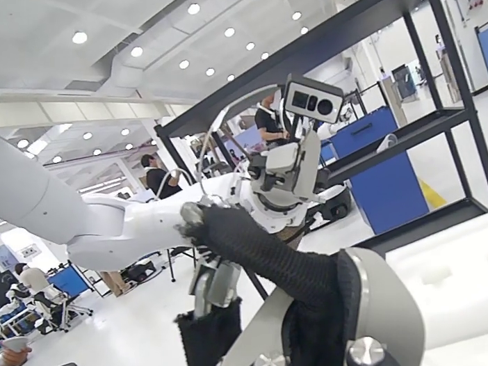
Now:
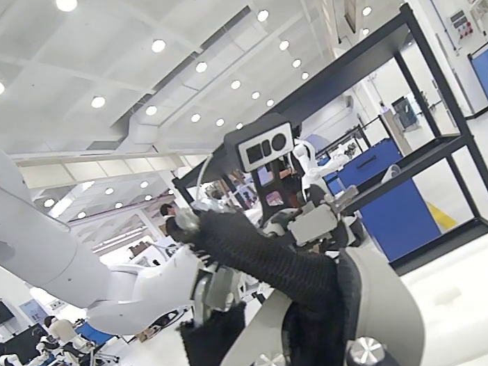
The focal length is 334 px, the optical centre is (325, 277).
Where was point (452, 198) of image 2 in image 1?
[445, 176]
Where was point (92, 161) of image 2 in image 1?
[71, 101]
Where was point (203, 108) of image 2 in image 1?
[193, 55]
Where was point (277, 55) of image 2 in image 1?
[276, 4]
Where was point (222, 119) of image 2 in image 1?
[213, 68]
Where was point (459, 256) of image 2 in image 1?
[452, 235]
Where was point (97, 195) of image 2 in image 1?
[75, 139]
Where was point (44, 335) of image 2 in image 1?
[15, 283]
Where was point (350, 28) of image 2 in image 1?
out of view
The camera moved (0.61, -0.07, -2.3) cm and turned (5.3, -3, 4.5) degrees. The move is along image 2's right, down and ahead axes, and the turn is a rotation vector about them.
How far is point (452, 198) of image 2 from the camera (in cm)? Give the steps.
Same point in image 1: (445, 176)
Lens distortion: small
Corrected for the turn = (445, 176) rotated by (-5.3, 3, -4.5) degrees = (455, 198)
Shift in x = 455 − 452 = 3 px, too small to triangulate
Depth by eye ≈ 283.0 cm
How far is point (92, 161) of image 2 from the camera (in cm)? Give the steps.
Same point in image 1: (71, 101)
Lens distortion: too large to triangulate
Depth by eye ≈ 559.8 cm
